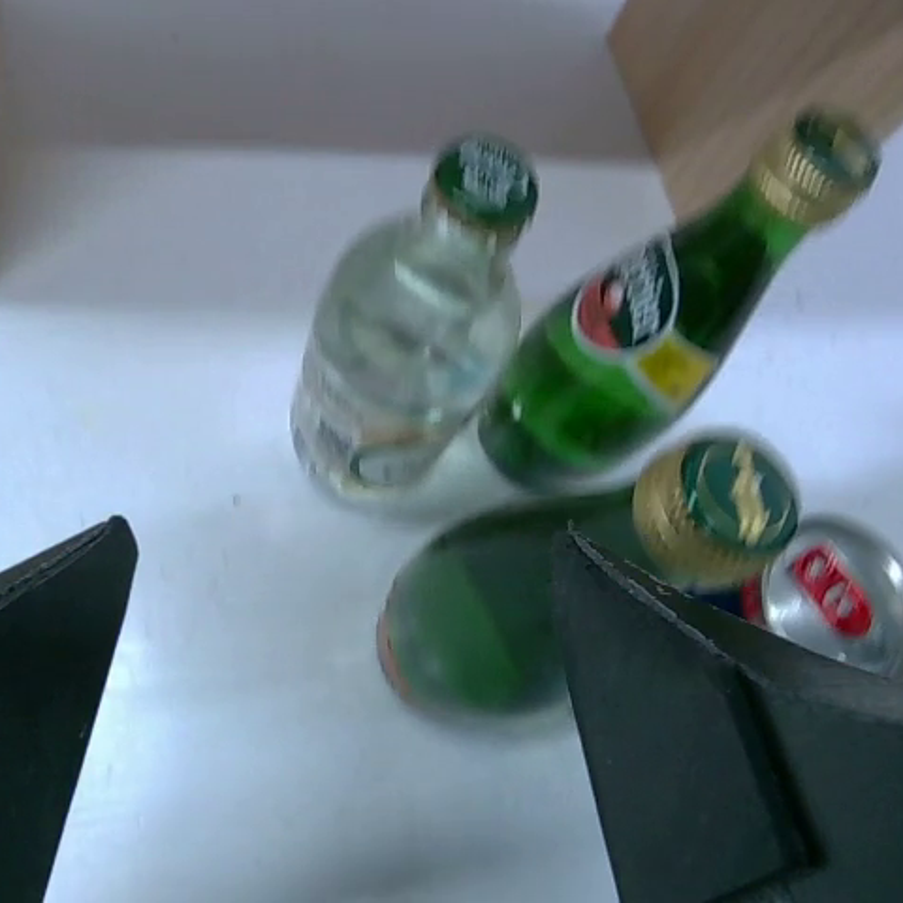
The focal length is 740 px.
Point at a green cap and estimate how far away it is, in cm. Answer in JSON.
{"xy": [486, 183], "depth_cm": 17.7}
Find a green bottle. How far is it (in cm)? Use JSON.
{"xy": [469, 648], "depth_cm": 19.4}
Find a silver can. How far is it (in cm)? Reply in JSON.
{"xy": [836, 593], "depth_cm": 19.6}
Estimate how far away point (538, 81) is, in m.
0.45
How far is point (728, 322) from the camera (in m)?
0.23
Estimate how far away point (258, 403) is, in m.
0.33
